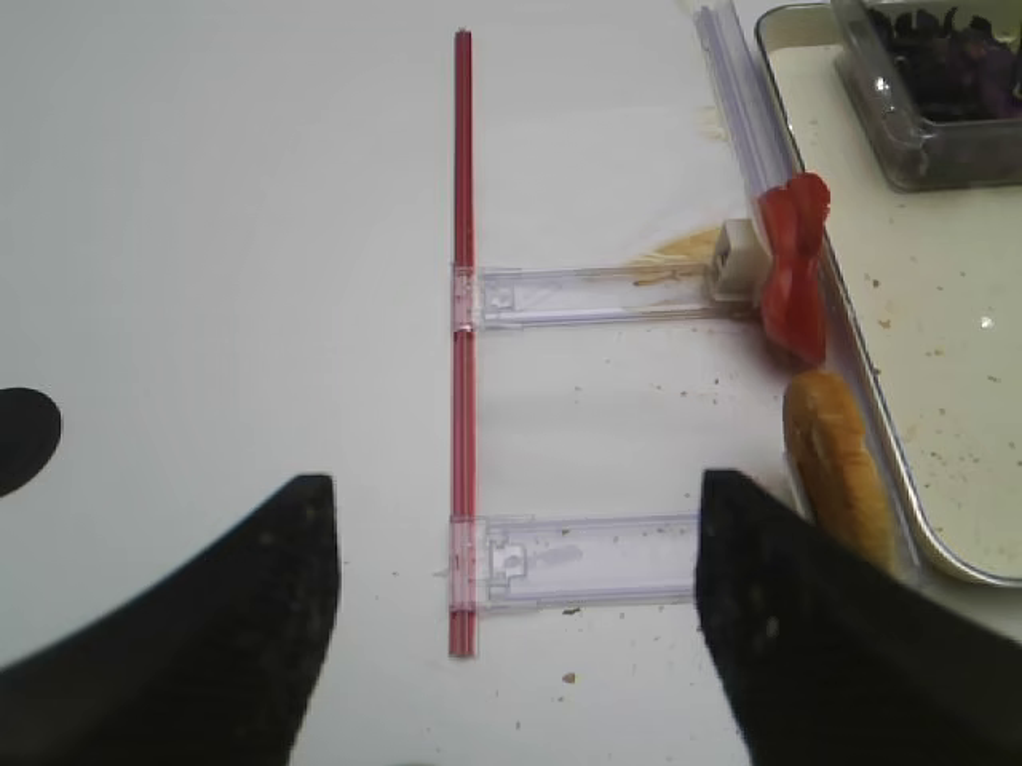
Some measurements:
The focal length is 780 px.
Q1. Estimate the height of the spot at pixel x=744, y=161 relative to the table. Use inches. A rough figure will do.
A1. 0 inches

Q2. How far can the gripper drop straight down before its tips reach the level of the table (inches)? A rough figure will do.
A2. 8 inches

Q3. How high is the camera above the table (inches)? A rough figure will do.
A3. 13 inches

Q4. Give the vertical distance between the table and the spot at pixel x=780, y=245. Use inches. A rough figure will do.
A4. 2 inches

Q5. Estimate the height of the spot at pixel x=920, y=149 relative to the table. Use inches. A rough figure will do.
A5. 1 inch

